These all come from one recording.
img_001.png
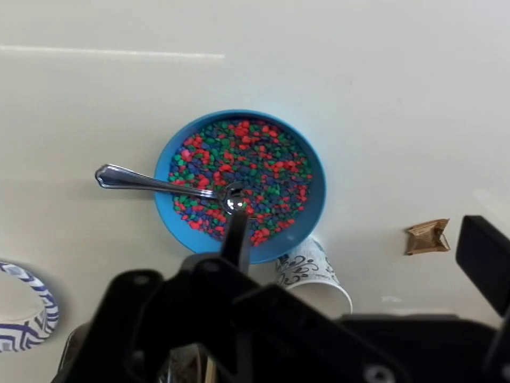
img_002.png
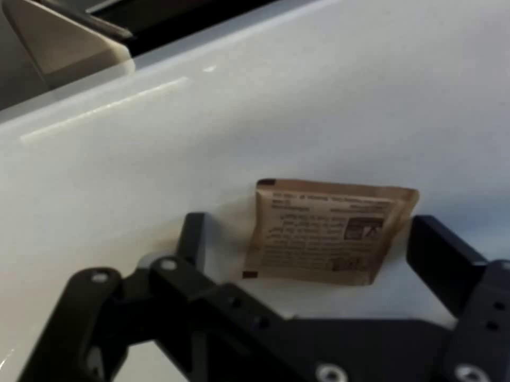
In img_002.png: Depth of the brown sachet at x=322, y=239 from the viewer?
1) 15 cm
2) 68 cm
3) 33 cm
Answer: 1
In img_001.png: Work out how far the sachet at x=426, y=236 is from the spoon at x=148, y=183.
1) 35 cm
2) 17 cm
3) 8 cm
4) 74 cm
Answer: 1
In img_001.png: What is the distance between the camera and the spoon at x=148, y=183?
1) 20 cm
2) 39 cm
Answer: 2
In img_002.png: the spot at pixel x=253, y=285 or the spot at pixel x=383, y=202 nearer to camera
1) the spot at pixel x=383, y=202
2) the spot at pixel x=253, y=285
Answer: 1
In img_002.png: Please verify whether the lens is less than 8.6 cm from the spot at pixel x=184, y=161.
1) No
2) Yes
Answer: 1
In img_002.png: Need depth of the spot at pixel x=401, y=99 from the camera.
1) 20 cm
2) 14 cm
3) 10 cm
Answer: 2
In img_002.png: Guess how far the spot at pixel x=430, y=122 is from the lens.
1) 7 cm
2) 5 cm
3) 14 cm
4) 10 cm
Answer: 3
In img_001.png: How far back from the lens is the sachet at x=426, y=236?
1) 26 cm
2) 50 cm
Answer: 2
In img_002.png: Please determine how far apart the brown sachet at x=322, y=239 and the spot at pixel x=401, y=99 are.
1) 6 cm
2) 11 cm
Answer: 1
